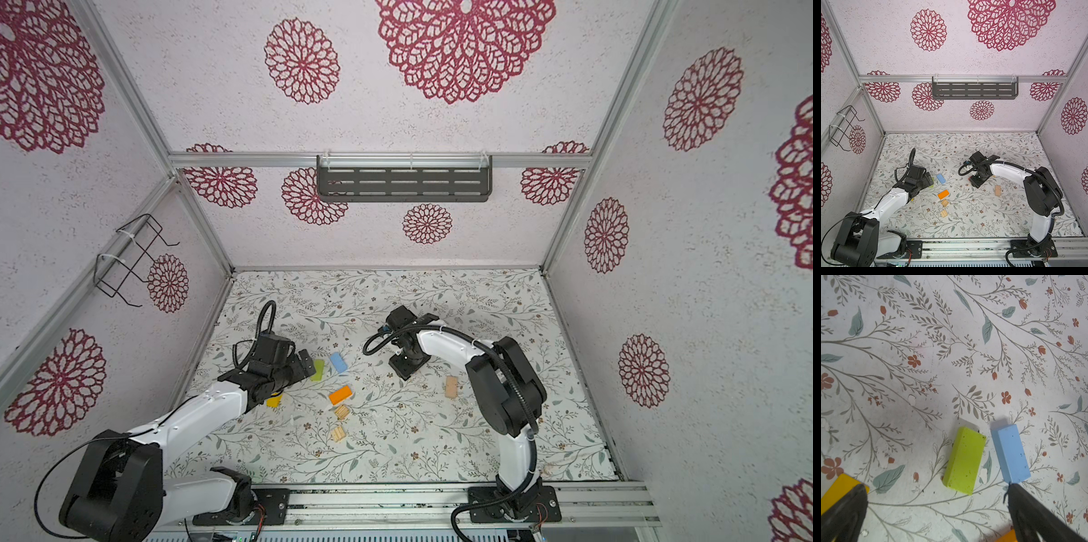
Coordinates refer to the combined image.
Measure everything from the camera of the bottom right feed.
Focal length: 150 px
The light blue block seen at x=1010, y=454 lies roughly 118 mm from the fingertips.
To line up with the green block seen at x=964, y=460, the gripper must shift right.
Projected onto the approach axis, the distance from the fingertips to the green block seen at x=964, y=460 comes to 56 mm.
